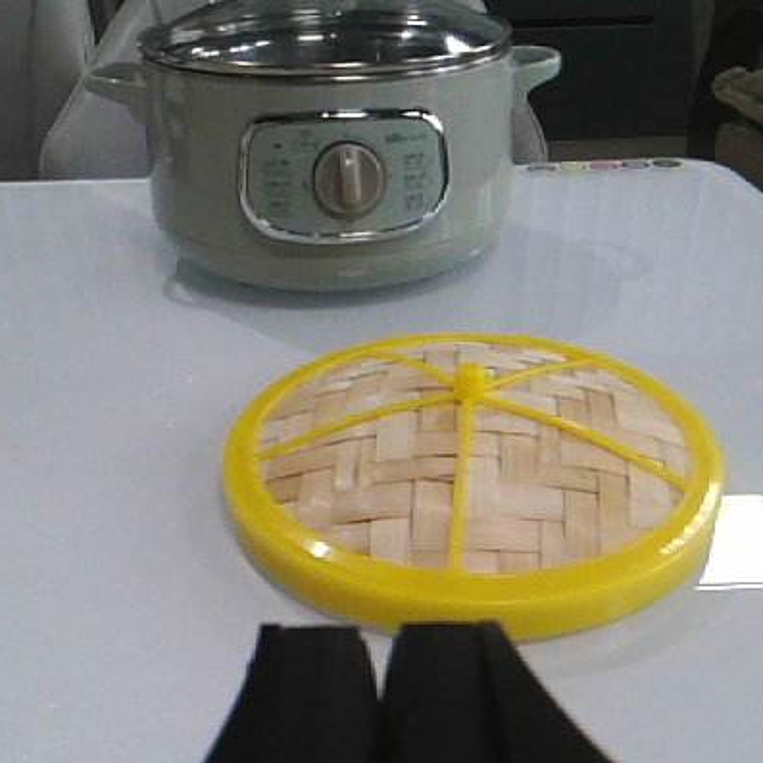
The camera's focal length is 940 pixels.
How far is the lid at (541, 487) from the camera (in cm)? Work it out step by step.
True size ≈ 20.5 cm
Edge pixels: (226, 464), (717, 501)
Apparent size = √((717 − 226)² + (501 − 464)²) = 492 px
Distance = focal length × true size / apparent size = 940 × 20.5 / 492 = 39.2 cm
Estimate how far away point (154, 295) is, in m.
0.623
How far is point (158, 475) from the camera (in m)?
0.443
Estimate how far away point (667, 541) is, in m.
0.360
